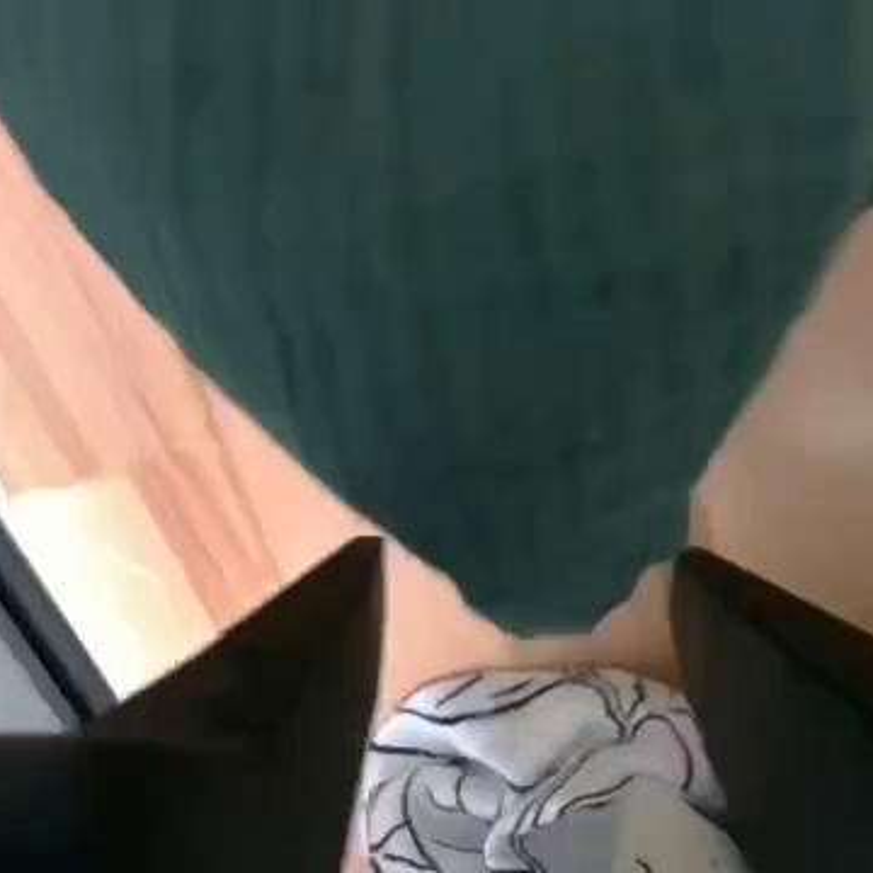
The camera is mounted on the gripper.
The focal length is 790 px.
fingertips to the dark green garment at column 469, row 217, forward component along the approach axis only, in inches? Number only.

0.9

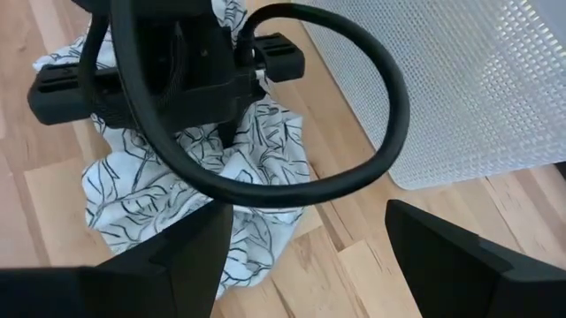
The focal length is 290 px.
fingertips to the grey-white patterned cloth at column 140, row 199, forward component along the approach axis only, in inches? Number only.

4.4

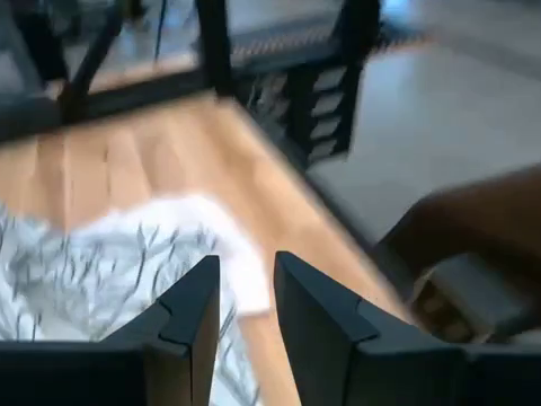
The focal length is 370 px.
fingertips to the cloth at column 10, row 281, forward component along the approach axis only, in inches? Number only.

4.6

